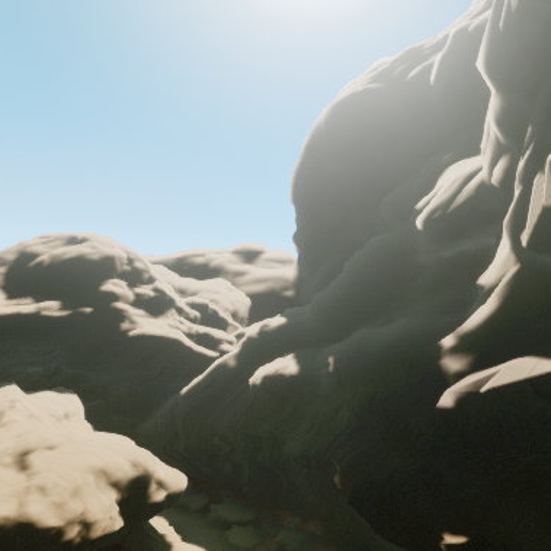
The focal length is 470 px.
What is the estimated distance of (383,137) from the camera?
60.9m

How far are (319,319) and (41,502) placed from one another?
2869 cm

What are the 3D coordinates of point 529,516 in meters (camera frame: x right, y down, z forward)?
(9.20, 8.94, 17.60)

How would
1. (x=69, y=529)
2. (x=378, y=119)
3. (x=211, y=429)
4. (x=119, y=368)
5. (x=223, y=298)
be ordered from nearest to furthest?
(x=69, y=529) < (x=211, y=429) < (x=119, y=368) < (x=378, y=119) < (x=223, y=298)

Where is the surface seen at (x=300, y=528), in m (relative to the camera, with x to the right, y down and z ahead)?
(1.66, 17.70, 31.16)

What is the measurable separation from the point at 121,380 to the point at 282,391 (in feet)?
70.3

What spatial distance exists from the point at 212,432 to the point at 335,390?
45.4 ft

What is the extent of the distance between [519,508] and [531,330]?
7147 millimetres

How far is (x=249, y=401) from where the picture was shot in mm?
40520

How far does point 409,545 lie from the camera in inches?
766

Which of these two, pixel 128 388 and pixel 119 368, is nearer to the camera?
pixel 119 368

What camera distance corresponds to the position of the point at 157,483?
1126 inches

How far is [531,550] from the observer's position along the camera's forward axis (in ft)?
53.1

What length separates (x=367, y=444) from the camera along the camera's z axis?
89.5 feet

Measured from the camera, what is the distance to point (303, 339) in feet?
148

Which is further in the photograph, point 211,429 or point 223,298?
point 223,298

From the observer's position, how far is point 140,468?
1067 inches

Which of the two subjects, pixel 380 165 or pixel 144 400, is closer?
pixel 144 400

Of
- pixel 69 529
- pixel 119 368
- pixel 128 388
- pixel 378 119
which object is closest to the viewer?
pixel 69 529

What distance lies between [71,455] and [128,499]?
4442mm

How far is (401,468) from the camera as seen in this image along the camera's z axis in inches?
906

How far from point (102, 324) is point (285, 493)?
911 inches

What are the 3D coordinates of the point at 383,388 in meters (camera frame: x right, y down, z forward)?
(6.24, 6.90, 28.27)
